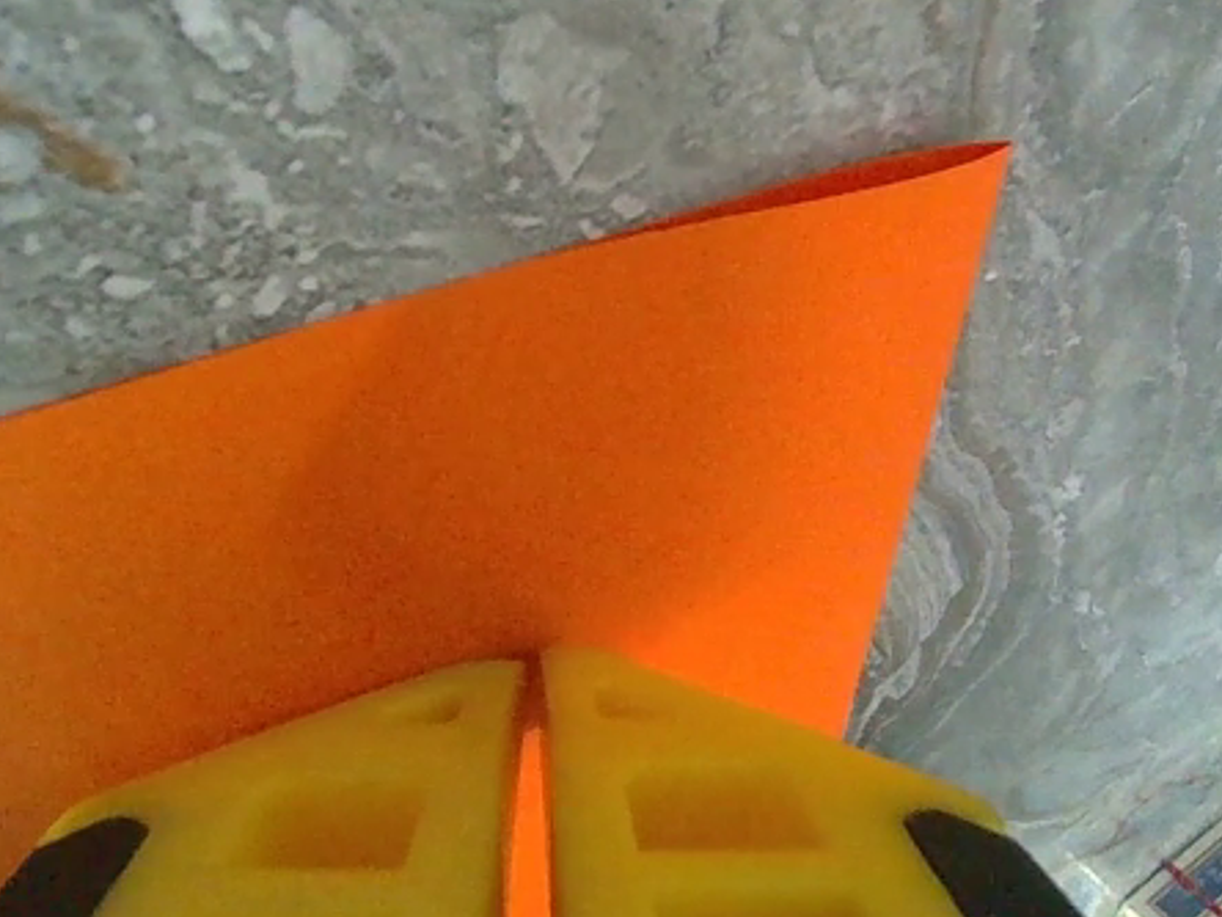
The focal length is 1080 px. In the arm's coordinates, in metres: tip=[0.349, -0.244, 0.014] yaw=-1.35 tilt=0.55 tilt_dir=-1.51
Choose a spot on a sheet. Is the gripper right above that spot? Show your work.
Sheet: at (438, 439)
Where the gripper would land: (518, 707)
Error right in the image ≈ -0.007 m
Error up in the image ≈ 0.033 m
Image right, in the arm's axes = (cos(yaw), sin(yaw)) = (cos(-1.35), sin(-1.35)) = (0.219, -0.976)
Image up, in the arm's axes = (-sin(yaw), cos(yaw)) = (0.976, 0.219)
Move = error right · image right + error up · image up = -0.007 · (0.219, -0.976) + 0.033 · (0.976, 0.219) = (0.031, 0.014) m
New position = tip + move = (0.349, -0.244) + (0.031, 0.014) = (0.380, -0.230) m
Length of the move = √(0.031² + 0.014²) = 0.034 m
Lined up (within 0.02 m)? 0.034 ≥ 0.02, so no
